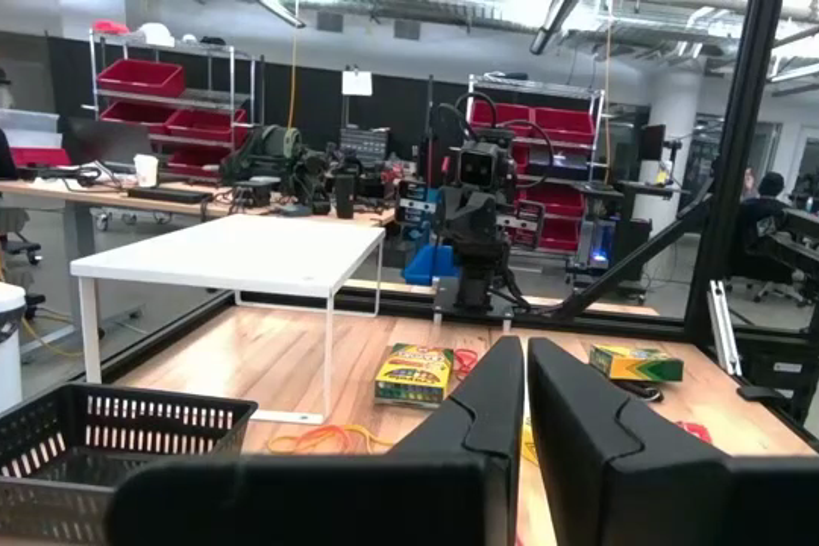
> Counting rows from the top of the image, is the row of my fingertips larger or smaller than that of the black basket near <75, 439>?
smaller
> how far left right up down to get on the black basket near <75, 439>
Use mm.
left: 330 mm, down: 194 mm
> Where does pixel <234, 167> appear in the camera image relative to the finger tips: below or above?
above
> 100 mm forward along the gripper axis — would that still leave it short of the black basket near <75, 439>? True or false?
true
